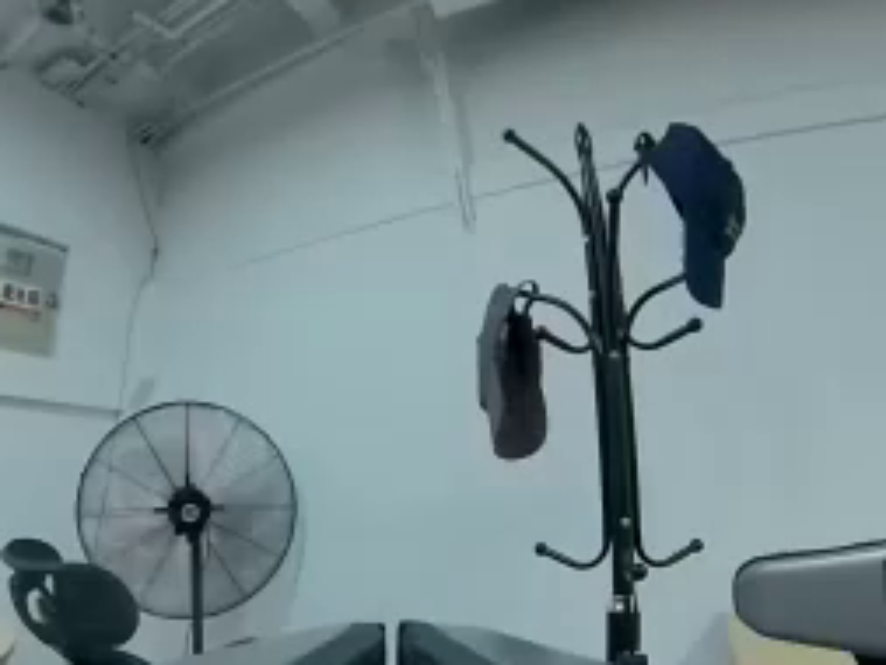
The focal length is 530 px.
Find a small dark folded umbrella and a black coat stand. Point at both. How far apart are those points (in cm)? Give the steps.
Small dark folded umbrella: pixel (509, 372), depth ≈ 98.7 cm
Black coat stand: pixel (614, 400), depth ≈ 78.5 cm
Difference in the image plane ≈ 13.0 cm
Depth difference = 98.7 − 78.5 = 20.2 cm
Distance = √(difference in the image plane² + depth difference²) = √(13.0² + 20.2²) = 24.0 cm
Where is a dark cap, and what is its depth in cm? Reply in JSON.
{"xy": [698, 197], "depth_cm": 69.3}
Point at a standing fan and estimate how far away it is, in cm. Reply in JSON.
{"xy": [183, 516], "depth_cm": 196.1}
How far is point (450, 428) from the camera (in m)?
1.86
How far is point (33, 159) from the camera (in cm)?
228.5
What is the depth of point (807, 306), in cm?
138.8
